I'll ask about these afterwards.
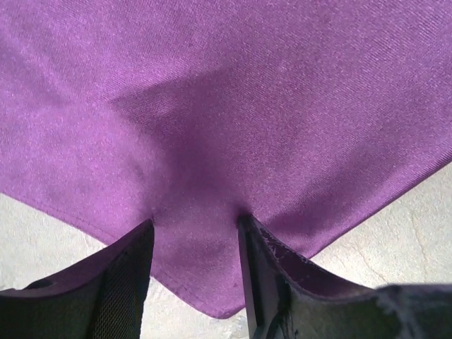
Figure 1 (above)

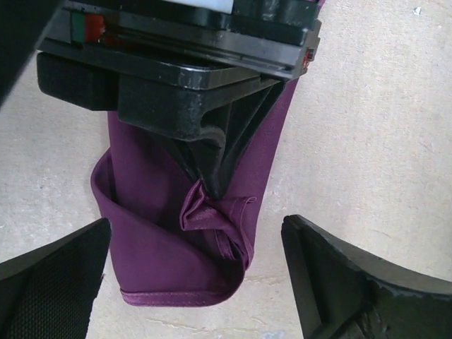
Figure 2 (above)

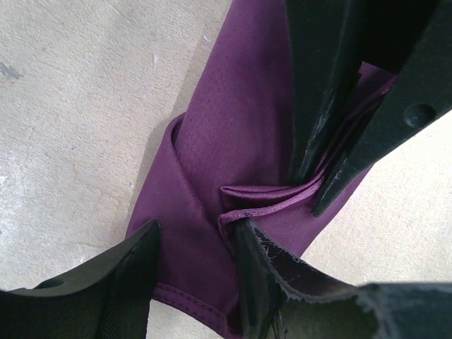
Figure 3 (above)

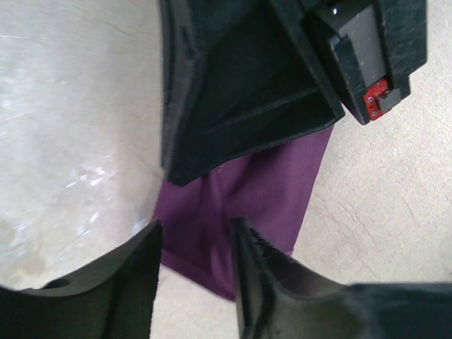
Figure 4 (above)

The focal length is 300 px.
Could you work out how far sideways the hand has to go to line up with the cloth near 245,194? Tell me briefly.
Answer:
Estimate: 23 mm to the right.
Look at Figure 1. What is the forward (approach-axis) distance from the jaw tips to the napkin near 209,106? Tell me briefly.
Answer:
The napkin near 209,106: 14 mm.
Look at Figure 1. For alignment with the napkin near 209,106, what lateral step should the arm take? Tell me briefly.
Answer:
For the napkin near 209,106: 5 mm to the right.
